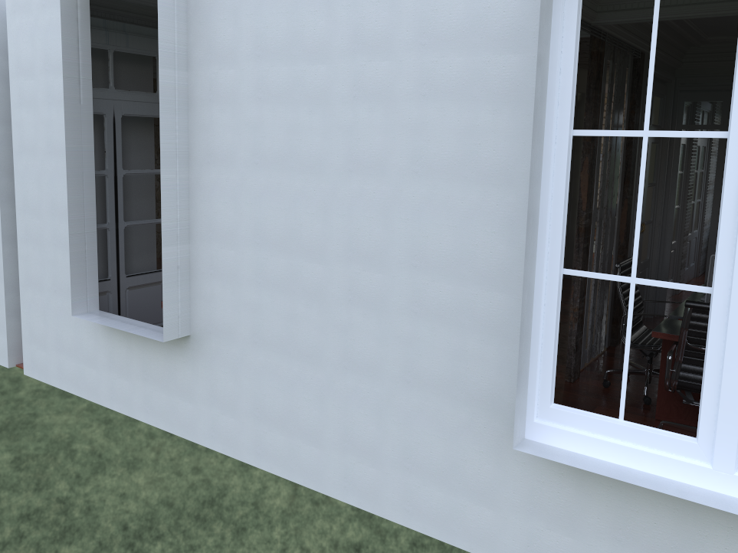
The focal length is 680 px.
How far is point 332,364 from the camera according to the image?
3606 millimetres

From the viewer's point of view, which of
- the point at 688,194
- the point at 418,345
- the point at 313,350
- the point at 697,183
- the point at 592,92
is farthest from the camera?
the point at 697,183

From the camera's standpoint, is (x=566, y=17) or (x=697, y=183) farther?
(x=697, y=183)

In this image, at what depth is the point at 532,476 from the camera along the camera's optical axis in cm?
304

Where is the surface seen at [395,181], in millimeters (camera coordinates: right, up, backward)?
(124, 455, -3218)

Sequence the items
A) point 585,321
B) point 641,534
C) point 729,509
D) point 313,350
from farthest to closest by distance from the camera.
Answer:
1. point 585,321
2. point 313,350
3. point 641,534
4. point 729,509

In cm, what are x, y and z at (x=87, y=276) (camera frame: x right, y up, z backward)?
(-192, 0, -463)

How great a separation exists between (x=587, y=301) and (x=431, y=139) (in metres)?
3.25

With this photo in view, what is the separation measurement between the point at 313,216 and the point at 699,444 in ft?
6.66

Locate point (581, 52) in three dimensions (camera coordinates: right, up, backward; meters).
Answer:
(2.45, 2.58, -7.72)

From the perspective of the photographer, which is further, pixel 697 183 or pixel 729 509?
pixel 697 183

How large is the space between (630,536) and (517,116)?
1.79 meters

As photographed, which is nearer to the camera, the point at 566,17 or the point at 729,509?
the point at 729,509

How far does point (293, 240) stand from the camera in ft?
11.9

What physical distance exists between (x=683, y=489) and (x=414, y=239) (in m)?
1.50

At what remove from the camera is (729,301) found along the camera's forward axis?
237cm

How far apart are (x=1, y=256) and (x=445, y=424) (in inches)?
159

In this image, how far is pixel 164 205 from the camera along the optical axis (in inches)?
154

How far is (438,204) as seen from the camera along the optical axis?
310 cm

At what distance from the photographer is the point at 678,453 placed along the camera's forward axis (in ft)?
8.38

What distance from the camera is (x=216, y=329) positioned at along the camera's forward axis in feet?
13.4

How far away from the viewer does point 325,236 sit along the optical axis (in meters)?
3.51

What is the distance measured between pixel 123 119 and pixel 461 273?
401cm
